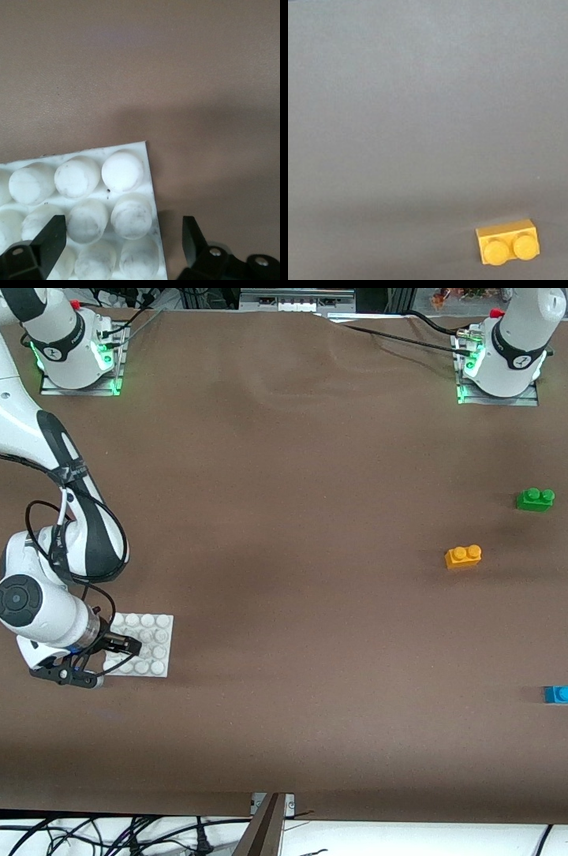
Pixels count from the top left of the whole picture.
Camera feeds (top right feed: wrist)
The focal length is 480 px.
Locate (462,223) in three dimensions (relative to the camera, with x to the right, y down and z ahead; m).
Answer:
(0.039, 0.096, 0.539)

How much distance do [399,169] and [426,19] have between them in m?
0.16

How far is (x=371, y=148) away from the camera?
21.00 inches

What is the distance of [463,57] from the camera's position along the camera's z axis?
0.53 m

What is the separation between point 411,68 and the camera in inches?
20.73

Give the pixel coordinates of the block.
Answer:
(508, 244)

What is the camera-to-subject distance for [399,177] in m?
0.54

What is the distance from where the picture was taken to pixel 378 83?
52.8cm

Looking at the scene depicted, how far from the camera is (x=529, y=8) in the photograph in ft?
1.71

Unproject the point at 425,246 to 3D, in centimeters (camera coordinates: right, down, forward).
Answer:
(-0.3, 12.2, 54.2)

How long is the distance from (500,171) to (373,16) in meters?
0.22

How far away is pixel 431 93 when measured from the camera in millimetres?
528

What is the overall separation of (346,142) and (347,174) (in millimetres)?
36

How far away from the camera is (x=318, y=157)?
1.753ft

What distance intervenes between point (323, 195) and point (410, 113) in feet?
0.44
